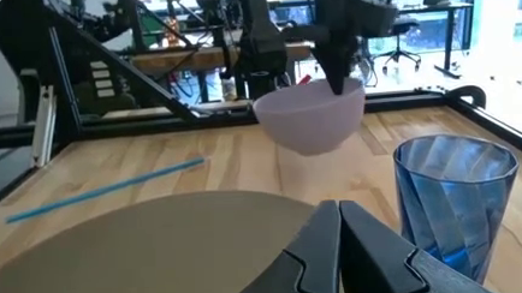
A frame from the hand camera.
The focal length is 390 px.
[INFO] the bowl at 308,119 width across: 5.1 in
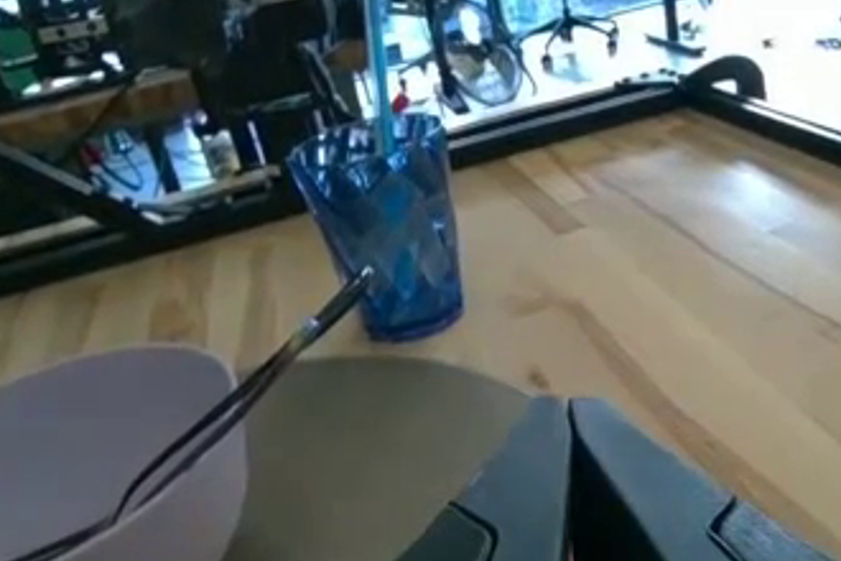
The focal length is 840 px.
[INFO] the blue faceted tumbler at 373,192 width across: 2.8 in
